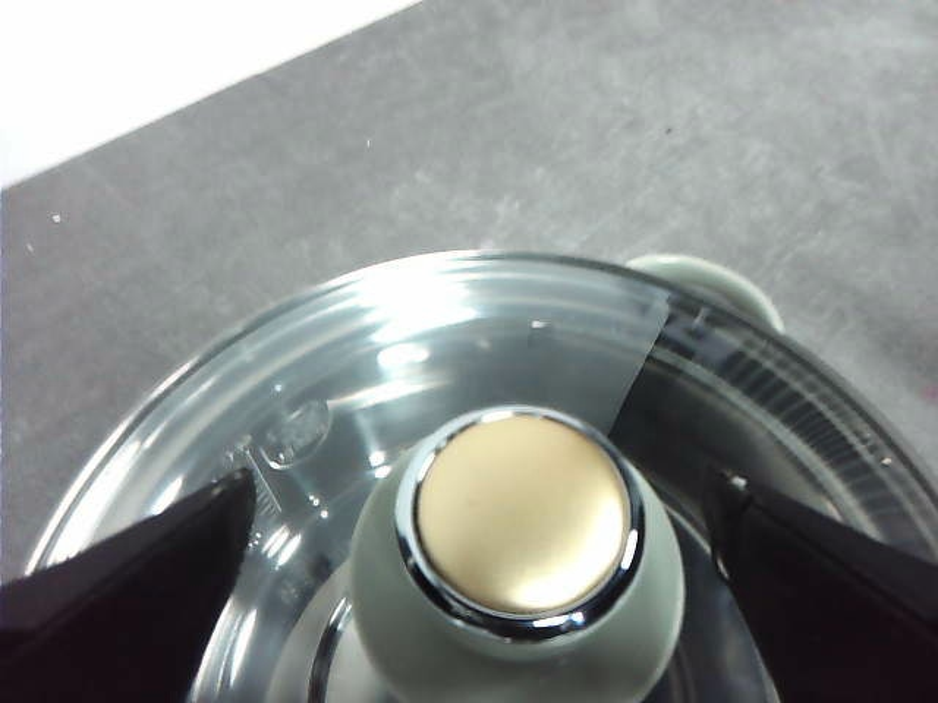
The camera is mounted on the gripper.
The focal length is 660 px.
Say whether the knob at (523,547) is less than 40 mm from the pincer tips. yes
